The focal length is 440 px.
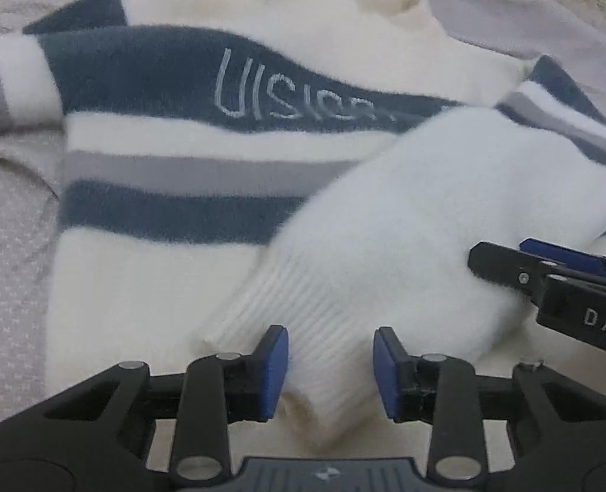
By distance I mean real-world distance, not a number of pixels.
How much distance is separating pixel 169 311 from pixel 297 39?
0.904 feet

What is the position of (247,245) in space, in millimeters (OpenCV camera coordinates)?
(-24, 0, 193)

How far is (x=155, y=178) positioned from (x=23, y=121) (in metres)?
0.104

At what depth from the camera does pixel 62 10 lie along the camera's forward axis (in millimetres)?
292

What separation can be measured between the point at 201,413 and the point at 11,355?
12.3 cm

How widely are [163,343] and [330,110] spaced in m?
0.216

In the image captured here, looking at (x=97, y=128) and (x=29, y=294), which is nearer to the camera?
(x=29, y=294)

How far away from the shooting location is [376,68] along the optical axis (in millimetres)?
380

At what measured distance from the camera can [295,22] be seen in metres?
0.362

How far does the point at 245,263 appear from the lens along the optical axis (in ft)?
0.612

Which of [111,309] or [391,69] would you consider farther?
[391,69]

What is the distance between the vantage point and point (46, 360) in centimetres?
14.4

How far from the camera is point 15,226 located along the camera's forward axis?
7.42 inches

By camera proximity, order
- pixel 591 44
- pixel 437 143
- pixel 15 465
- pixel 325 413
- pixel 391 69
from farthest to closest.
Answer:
1. pixel 591 44
2. pixel 391 69
3. pixel 437 143
4. pixel 325 413
5. pixel 15 465

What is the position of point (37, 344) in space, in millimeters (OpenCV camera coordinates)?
(-110, 41, 155)

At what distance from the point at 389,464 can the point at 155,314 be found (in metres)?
0.126

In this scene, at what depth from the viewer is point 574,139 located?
343mm

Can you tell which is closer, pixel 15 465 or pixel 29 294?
pixel 15 465

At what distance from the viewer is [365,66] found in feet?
1.227

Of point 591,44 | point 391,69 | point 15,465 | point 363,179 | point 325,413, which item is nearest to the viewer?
point 15,465

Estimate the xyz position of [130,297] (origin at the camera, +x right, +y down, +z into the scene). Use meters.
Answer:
(-0.069, 0.021, 0.167)

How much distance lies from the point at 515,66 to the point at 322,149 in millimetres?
369

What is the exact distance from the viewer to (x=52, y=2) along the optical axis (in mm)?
369
